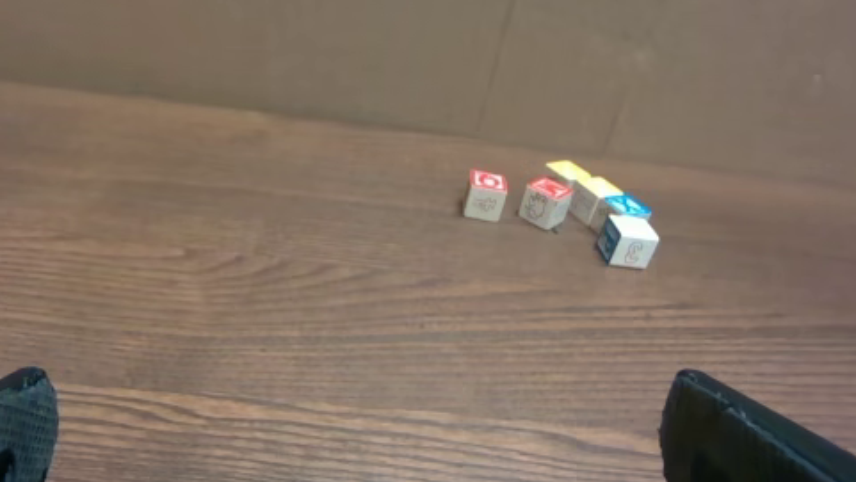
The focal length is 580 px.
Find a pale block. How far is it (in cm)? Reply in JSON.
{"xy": [627, 239], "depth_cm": 43.6}
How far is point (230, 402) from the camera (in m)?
0.292
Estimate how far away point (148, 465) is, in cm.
25.7
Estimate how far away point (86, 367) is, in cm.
29.8
